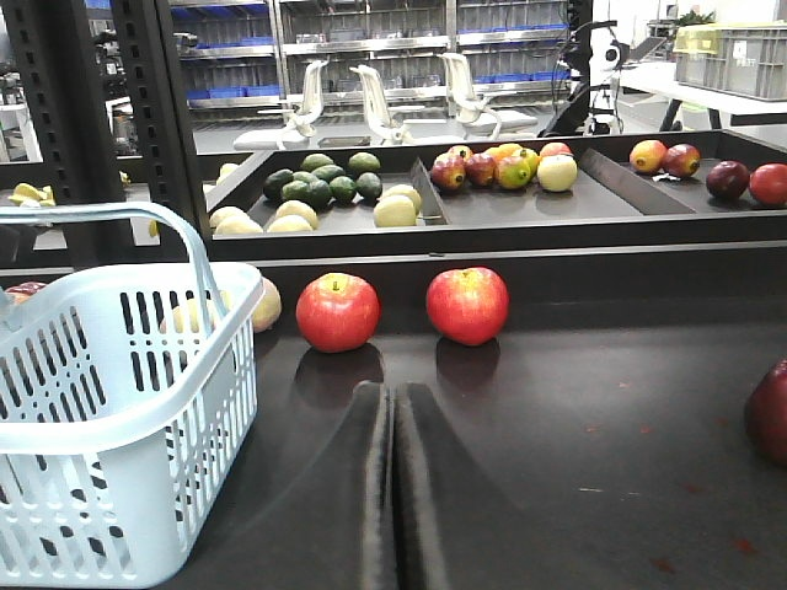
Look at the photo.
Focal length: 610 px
The handle located at column 20, row 215: still ahead of the fingertips after they advance 10 centimeters in the direction they face? (Y/N)
Y
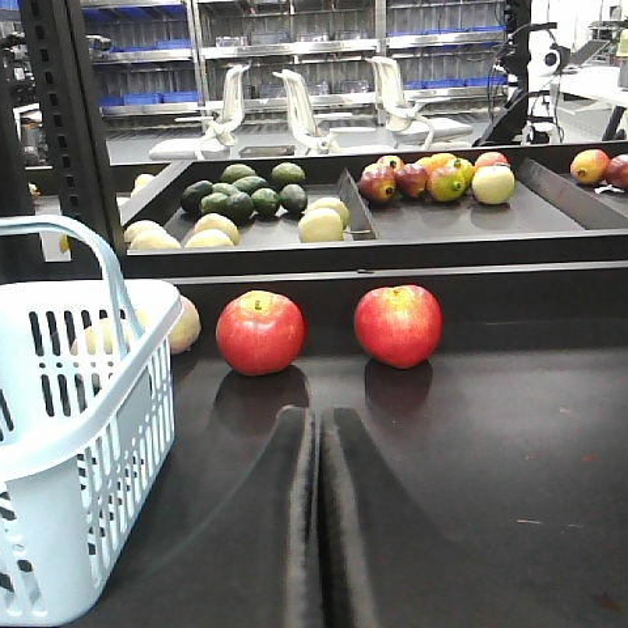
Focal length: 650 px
The handle located at column 105, row 255: still ahead of the fingertips after they advance 20 centimeters in the direction they face? (Y/N)
Y
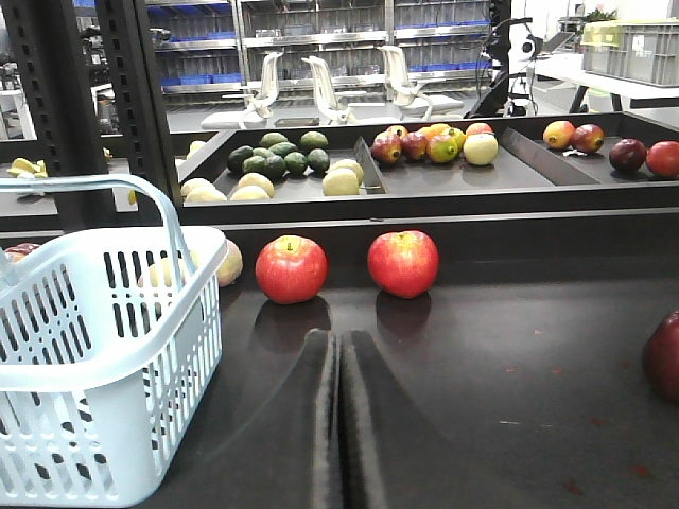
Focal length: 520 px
The handle located at column 133, row 182: still ahead of the fingertips after they advance 40 centimeters in the direction they face? (Y/N)
N
